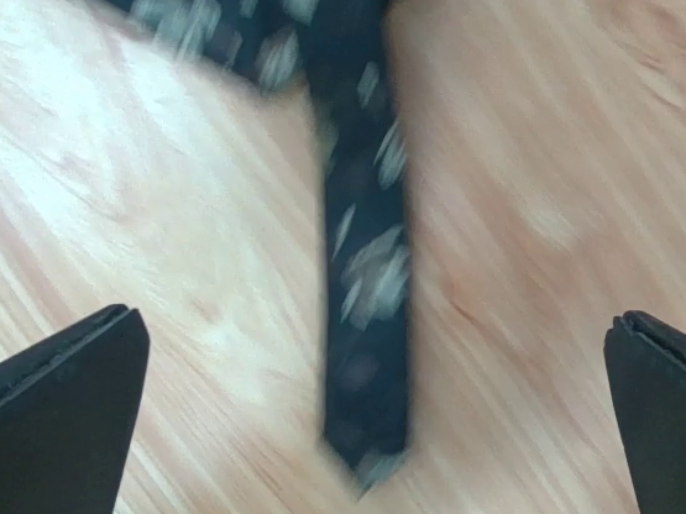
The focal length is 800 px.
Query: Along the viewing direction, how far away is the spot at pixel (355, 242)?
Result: 29.3 centimetres
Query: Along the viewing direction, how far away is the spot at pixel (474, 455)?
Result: 29.9 centimetres
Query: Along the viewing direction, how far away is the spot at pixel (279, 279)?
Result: 29.9 centimetres
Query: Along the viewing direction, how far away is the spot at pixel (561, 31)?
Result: 29.1 centimetres
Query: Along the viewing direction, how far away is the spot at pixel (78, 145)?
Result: 30.0 centimetres
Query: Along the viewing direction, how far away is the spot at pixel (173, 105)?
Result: 29.8 centimetres
